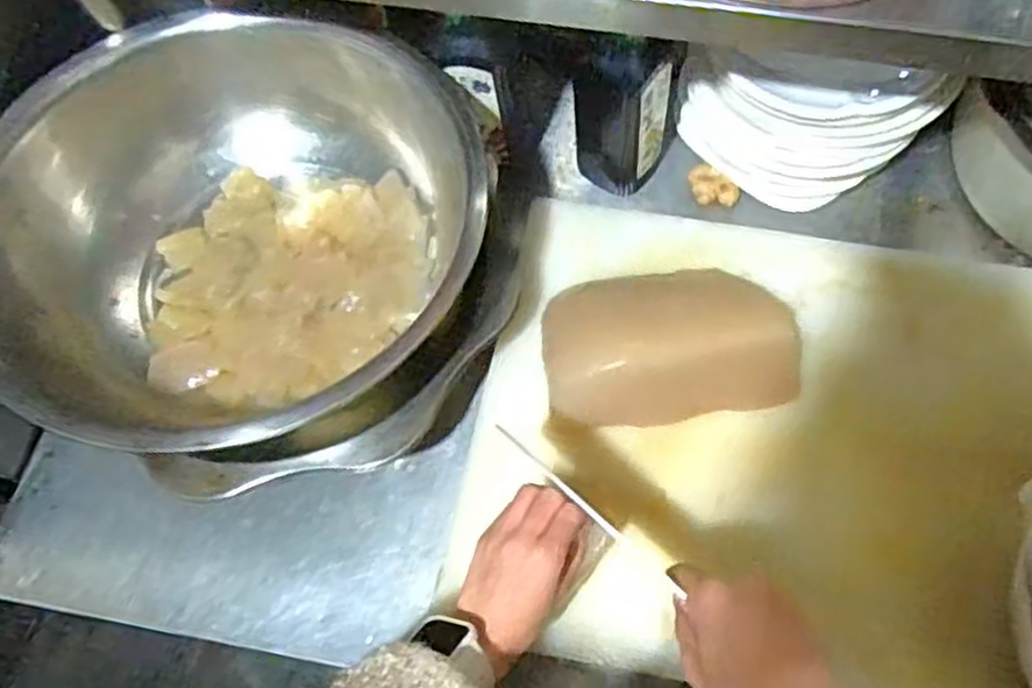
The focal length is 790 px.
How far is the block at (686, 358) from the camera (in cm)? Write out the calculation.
Endpoints: (544, 362), (800, 332)
Actual size ≈ 21.4 cm
Apparent size = √((800 − 544)² + (362 − 332)²) = 258 px
Depth = focal length × actual size / apparent size = 790 × 21.4 / 258 = 65.5 cm
